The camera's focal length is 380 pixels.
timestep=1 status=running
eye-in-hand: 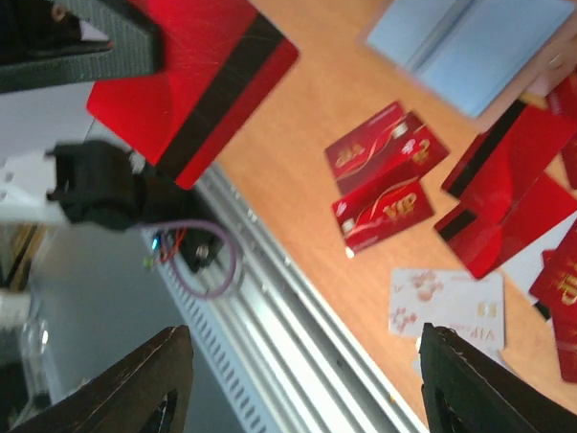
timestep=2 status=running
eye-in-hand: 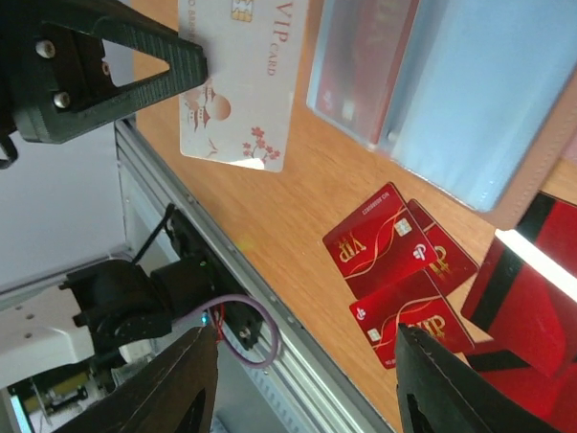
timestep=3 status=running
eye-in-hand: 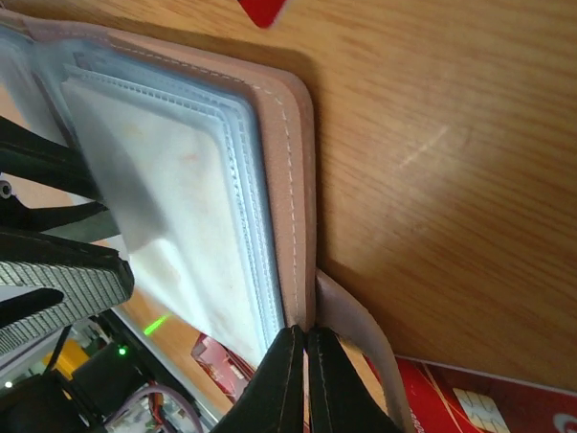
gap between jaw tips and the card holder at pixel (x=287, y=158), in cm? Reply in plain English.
The distance from the fingertips to the card holder at pixel (x=287, y=158) is 5.3 centimetres.
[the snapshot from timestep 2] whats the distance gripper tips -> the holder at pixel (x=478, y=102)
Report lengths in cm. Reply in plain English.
The holder at pixel (x=478, y=102) lies roughly 13.3 centimetres from the fingertips.
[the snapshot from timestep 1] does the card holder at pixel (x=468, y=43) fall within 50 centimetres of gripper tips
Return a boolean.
true
